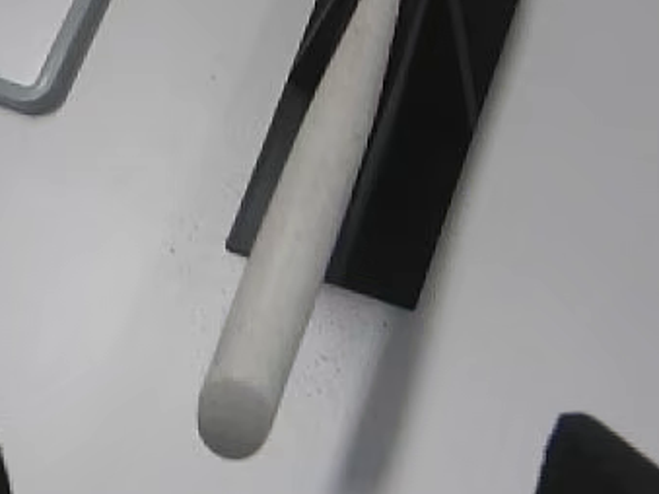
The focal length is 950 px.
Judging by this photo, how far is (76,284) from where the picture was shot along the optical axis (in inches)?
14.58

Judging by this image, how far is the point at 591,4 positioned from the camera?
0.399 metres

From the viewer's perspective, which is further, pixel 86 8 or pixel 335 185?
pixel 86 8

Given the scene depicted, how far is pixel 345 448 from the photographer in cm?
35.5

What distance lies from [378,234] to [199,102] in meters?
0.092

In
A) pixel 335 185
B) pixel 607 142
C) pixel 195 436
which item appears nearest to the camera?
pixel 335 185

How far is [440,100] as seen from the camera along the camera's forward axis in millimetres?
364

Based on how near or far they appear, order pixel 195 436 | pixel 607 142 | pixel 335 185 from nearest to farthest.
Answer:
pixel 335 185, pixel 195 436, pixel 607 142

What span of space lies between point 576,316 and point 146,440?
170 mm

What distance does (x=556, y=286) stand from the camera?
14.60 inches

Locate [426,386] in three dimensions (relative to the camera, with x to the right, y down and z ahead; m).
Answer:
(0.037, 0.053, 0.361)

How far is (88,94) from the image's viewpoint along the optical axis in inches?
15.40

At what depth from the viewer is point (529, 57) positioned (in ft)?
1.292

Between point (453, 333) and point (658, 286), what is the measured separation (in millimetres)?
80

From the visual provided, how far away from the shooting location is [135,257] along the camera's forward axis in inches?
14.70

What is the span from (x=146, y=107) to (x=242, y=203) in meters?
0.058

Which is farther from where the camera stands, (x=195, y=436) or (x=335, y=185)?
(x=195, y=436)

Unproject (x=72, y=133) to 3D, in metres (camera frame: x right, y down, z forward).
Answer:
(-0.104, -0.046, 0.387)

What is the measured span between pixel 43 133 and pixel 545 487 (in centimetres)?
31.4

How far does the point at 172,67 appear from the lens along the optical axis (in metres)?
0.394

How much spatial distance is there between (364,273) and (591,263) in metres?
0.088

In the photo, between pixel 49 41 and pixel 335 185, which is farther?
pixel 49 41

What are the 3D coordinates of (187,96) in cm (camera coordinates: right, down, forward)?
(-5.8, -6.1, 39.1)
